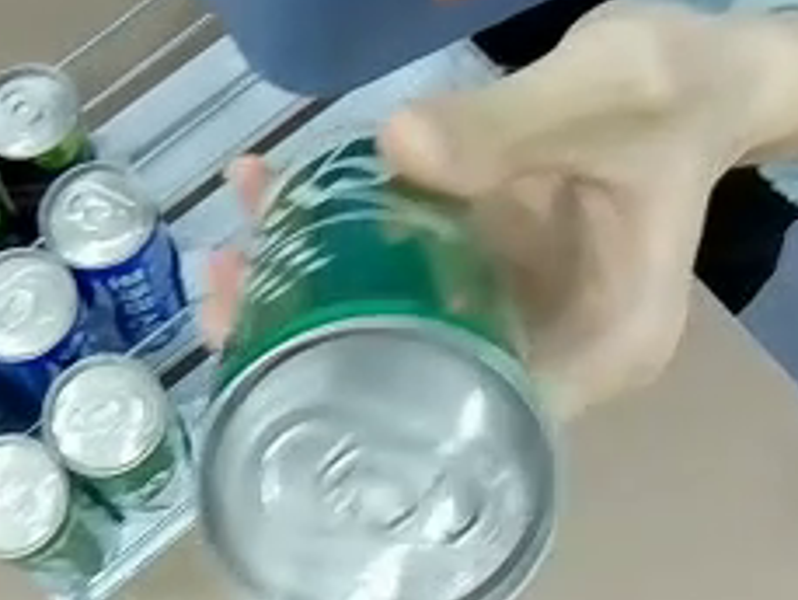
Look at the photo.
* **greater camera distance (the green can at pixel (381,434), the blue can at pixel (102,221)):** the blue can
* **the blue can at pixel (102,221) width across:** 4.5 cm
